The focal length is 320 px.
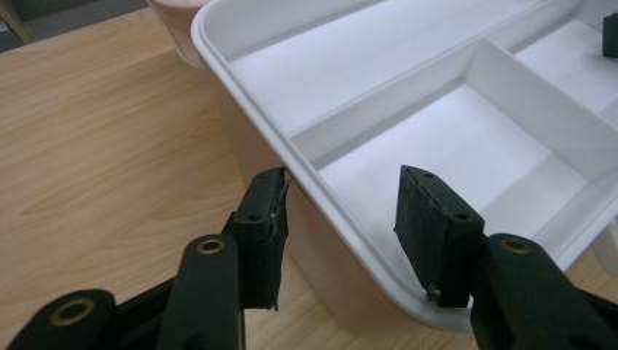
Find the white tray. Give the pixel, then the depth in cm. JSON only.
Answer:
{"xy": [379, 94], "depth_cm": 14.4}

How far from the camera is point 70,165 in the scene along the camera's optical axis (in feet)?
0.781

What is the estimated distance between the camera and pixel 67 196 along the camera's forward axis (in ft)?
0.740

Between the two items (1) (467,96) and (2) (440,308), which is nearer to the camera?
(2) (440,308)

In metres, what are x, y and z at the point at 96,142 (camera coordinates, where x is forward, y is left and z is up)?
(0.250, 0.169, 0.026)

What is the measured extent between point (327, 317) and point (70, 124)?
9.89 inches

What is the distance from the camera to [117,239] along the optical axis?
0.212 meters

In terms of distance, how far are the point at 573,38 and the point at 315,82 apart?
16.9 cm

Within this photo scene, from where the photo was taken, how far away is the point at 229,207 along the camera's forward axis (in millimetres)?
228

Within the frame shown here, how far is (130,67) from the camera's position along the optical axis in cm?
29.4

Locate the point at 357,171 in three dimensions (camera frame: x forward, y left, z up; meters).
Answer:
(0.141, -0.022, 0.002)

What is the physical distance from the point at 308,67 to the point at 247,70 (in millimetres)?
31

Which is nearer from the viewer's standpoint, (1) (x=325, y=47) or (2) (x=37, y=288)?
(1) (x=325, y=47)

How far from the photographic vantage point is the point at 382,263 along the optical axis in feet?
0.248

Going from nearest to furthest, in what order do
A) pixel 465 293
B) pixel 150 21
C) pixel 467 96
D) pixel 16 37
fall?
pixel 465 293
pixel 467 96
pixel 150 21
pixel 16 37

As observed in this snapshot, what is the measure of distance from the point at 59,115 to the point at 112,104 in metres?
0.042

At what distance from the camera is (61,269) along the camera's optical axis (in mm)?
201

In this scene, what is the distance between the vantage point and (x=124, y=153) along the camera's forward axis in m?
0.246
